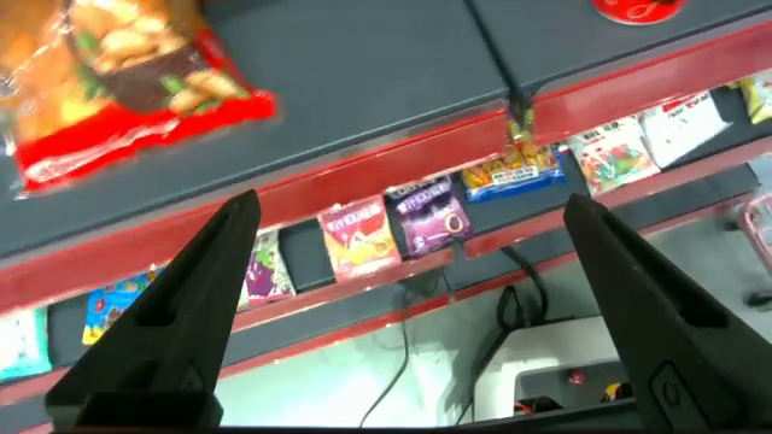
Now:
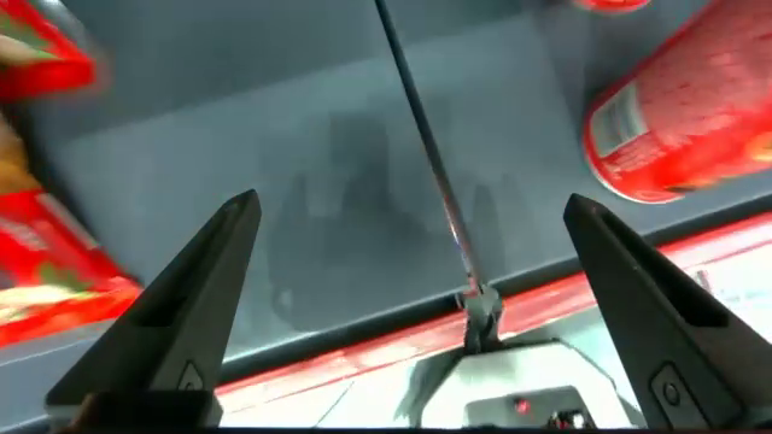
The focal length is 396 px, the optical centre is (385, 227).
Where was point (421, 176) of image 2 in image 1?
[468, 23]
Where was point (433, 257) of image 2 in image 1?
[480, 72]
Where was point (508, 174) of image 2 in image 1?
[533, 16]
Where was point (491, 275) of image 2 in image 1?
[525, 80]
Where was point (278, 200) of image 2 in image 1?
[365, 44]
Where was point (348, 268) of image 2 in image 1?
[418, 82]
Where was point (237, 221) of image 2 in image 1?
on the gripper
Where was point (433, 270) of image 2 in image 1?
[481, 80]
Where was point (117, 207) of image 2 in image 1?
[255, 56]
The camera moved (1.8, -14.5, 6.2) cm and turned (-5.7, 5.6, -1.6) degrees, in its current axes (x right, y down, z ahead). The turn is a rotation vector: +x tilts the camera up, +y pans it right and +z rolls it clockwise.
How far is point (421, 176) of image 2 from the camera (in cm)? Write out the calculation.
Same point in image 1: (468, 23)
Lens distortion: small
Corrected for the turn = (468, 23) rotated by (5.7, -5.6, 1.6) degrees = (438, -24)
Shift in y = -24 - 176 = -200 px
Pixels from centre = -24 - 227 = -251 px
Depth = (focal length * move down - pixels from centre * move ahead) / shift = (396 * (-14.5) - (-251) * 6.2) / (-200) = (-5742 - (-1556.2)) / (-200) = -4185.8 / (-200) = 20.9 cm
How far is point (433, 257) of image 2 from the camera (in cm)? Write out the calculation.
Same point in image 1: (480, 72)
Lens distortion: small
Corrected for the turn = (480, 72) rotated by (5.7, -5.6, 1.6) degrees = (448, 30)
Shift in y = 30 - 257 = -227 px
Pixels from centre = 30 - 227 = -197 px
Depth = (focal length * move down - pixels from centre * move ahead) / shift = (396 * (-14.5) - (-197) * 6.2) / (-227) = (-5742 - (-1221.4)) / (-227) = -4520.6 / (-227) = 19.9 cm
